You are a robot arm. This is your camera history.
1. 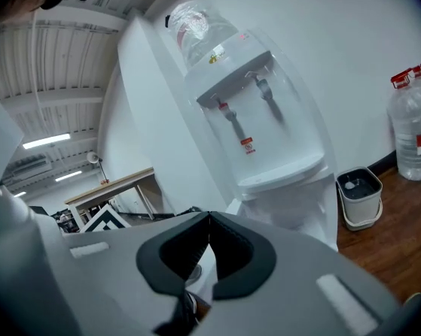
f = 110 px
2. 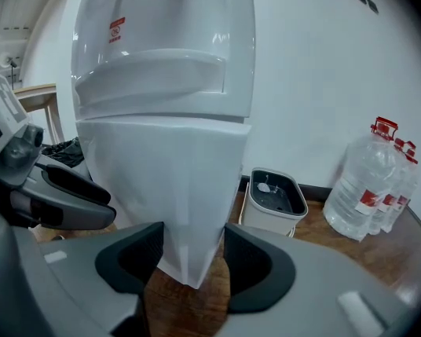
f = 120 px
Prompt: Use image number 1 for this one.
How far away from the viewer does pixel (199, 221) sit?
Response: 9 cm from the camera.

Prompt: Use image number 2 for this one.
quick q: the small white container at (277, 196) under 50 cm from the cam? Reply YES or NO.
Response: YES

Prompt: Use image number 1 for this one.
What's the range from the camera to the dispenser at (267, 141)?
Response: I'd say 28 cm.

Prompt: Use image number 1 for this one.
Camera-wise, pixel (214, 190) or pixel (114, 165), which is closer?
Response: Pretty sure it's pixel (214, 190).

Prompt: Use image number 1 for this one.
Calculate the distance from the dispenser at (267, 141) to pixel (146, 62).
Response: About 98 cm apart.

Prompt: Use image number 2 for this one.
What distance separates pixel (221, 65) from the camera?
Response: Roughly 9 cm from the viewpoint.

